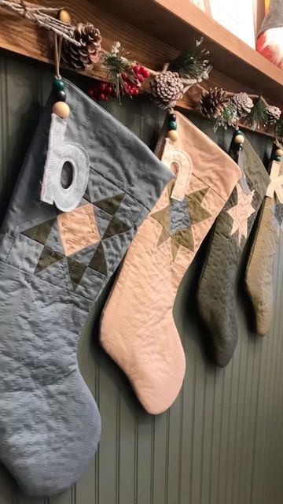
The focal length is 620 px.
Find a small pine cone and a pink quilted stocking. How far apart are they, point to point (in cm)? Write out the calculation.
Small pine cone: pixel (84, 50), depth ≈ 81.0 cm
Pink quilted stocking: pixel (164, 267), depth ≈ 101.1 cm
Difference across the image ≈ 30.7 cm
Depth difference = 101.1 - 81.0 = 20.1 cm
Total distance = √(difference across the image² + depth difference²) = √(30.7² + 20.1²) = 36.7 cm
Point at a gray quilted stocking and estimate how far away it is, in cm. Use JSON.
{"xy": [230, 254], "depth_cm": 116.4}
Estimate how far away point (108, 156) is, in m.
0.860
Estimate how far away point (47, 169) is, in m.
0.783
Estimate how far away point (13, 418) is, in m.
0.817
